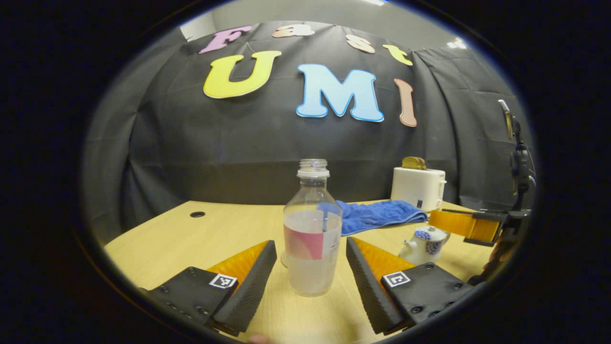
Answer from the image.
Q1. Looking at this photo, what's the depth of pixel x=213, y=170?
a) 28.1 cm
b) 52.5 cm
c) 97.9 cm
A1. b

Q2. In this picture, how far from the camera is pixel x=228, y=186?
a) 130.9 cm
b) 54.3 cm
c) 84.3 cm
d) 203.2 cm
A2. b

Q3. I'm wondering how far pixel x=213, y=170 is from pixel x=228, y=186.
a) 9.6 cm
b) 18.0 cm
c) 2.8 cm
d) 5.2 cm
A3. a

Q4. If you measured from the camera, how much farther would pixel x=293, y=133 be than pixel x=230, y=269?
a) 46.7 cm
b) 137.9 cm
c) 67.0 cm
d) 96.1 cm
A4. a

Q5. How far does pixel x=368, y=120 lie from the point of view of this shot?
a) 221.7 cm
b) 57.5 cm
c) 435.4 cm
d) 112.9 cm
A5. b

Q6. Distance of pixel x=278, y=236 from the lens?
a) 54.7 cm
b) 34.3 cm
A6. b

